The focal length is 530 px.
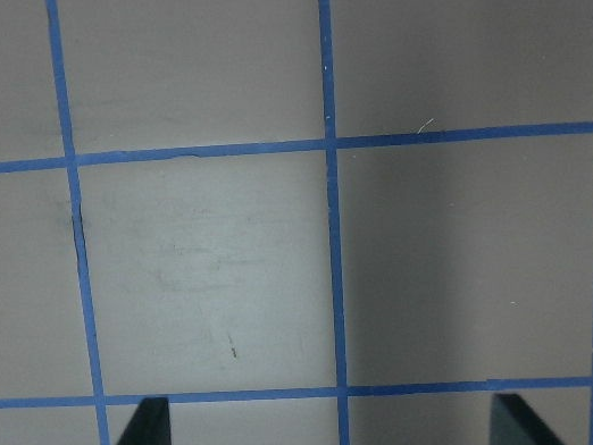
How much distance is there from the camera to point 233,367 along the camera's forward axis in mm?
510

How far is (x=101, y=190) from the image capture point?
486 millimetres

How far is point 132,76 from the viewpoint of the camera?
46.8 cm

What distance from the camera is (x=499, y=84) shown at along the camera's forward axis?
46.1cm

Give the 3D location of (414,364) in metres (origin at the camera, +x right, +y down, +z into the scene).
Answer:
(0.112, 0.136, 0.505)

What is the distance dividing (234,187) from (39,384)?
0.916 ft

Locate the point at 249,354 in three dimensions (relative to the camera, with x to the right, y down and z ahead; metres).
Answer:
(-0.046, 0.128, 0.508)

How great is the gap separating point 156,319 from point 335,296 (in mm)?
174

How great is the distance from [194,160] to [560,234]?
0.339 meters

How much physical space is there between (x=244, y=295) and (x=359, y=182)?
0.497 feet

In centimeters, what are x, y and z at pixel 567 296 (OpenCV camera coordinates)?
(25.0, 6.9, 49.0)

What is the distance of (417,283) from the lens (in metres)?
0.492

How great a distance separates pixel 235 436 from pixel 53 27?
0.421 m

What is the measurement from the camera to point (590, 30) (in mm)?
452

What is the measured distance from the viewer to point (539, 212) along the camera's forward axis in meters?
0.478

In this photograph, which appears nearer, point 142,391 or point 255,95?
point 255,95

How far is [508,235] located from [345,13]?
0.247 metres

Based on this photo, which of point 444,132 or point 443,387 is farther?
point 443,387

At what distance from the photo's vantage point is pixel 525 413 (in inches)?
5.20

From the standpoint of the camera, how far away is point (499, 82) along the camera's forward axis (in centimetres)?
46.1

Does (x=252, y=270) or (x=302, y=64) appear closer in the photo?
(x=302, y=64)
